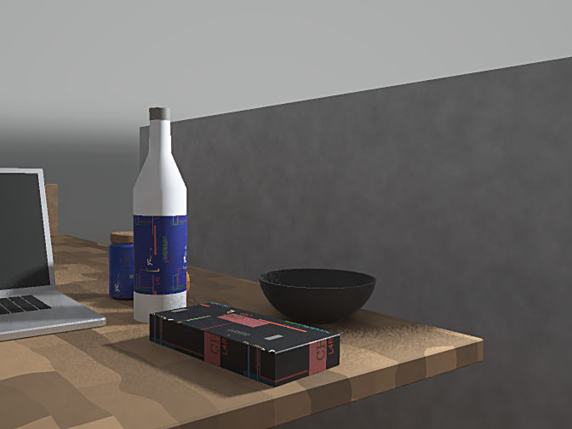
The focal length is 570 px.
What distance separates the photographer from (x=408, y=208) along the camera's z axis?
47.08 inches

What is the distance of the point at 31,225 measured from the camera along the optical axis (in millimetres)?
957

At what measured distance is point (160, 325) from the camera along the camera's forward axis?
0.686 meters

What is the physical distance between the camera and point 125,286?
92.7 cm

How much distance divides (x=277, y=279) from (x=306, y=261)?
55.9 cm

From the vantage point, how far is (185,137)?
190.5 centimetres

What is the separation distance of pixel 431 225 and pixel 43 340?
0.755 metres

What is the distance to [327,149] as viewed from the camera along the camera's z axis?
54.23 inches

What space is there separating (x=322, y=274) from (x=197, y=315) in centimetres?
27.7

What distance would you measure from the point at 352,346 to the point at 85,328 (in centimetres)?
35.1

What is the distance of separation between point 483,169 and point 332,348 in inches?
23.11

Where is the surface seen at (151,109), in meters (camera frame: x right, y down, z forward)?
(-0.190, -0.148, 0.800)

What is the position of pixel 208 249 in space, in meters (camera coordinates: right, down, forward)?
(-0.245, 0.112, 1.812)

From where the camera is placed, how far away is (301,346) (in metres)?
0.579

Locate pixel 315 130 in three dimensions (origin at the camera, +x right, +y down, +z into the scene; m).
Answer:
(0.072, -0.205, 1.408)

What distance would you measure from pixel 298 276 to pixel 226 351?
0.326m

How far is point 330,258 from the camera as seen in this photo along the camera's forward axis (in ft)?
4.526

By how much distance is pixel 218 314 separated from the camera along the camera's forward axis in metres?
0.704
